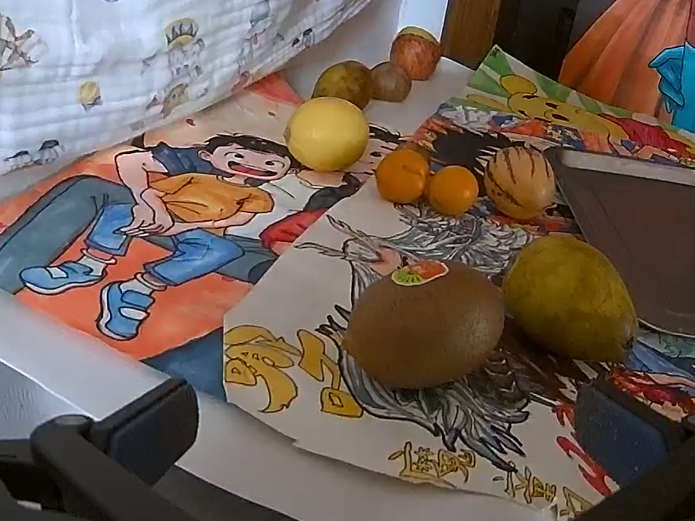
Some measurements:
(1) Grasp planning: width of the kiwi at 414,337?
Solution: about 0.063 metres
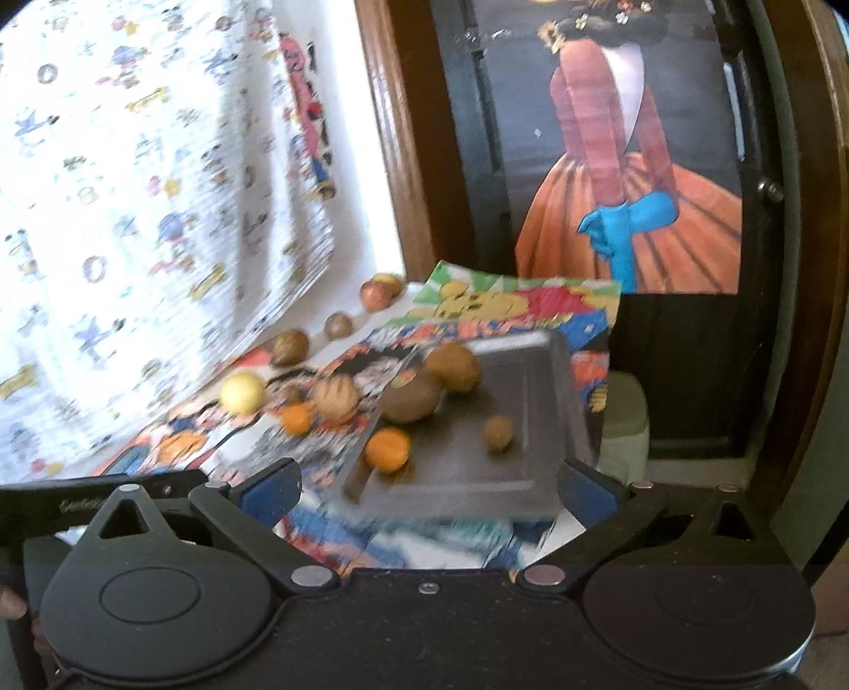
(2) Grasp planning: width of the brown oval fruit at 452,362?
Solution: about 0.060 metres
